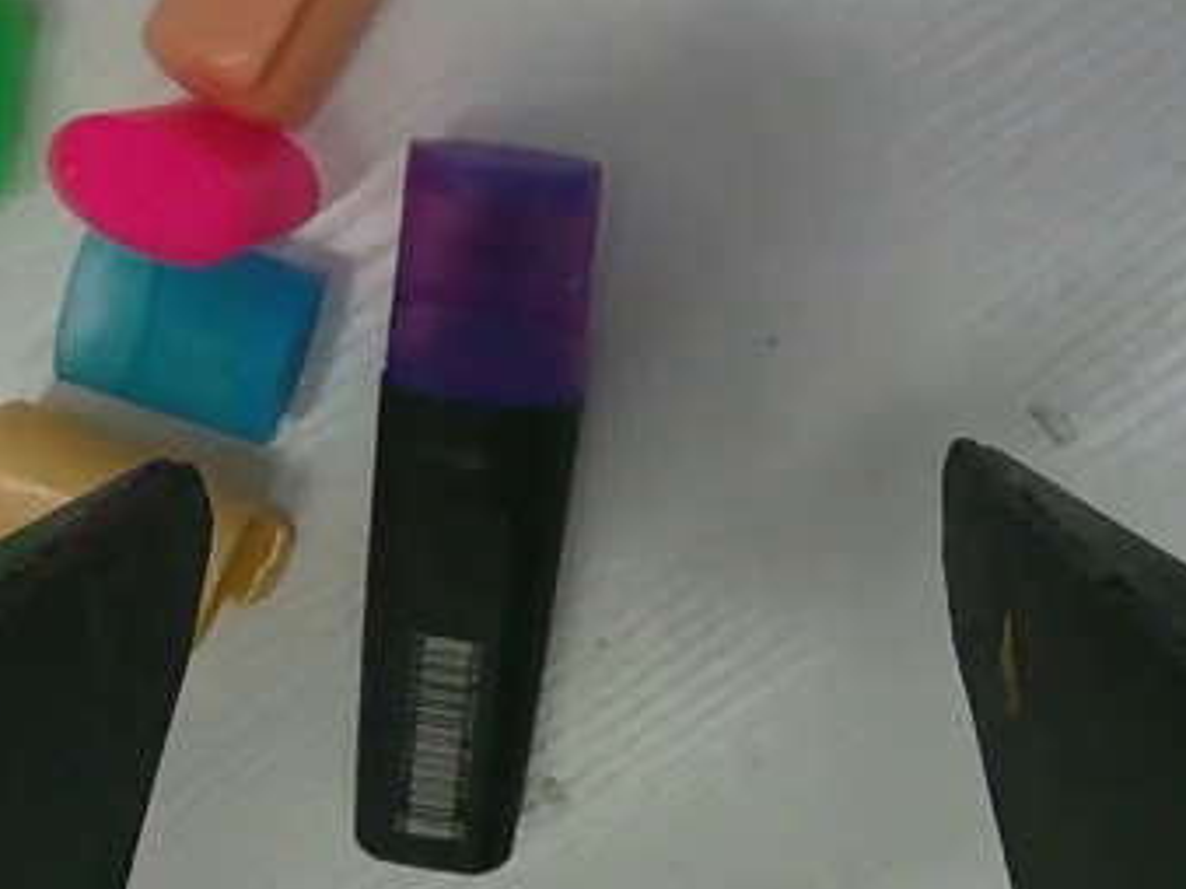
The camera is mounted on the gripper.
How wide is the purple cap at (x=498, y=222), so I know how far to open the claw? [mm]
~24 millimetres
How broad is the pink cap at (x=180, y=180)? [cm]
~2.1 centimetres
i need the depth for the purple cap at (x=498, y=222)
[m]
~0.177 metres
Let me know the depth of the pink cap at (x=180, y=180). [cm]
~16.5 centimetres
